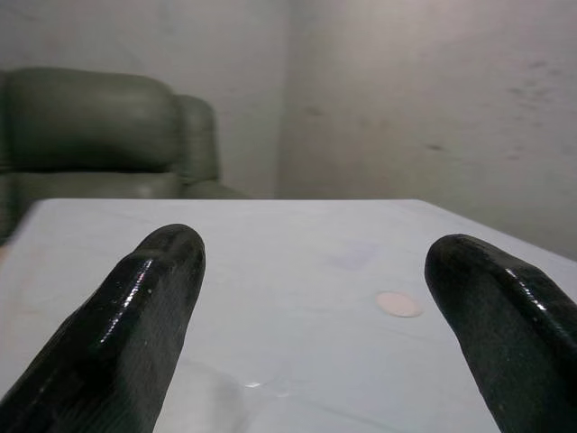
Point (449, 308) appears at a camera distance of 9 centimetres.
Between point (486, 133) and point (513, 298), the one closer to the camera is point (513, 298).
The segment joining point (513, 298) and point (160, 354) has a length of 7 centimetres.
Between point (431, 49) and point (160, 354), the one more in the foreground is point (160, 354).
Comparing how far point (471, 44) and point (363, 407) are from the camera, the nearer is point (363, 407).
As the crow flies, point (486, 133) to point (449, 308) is 88 centimetres.
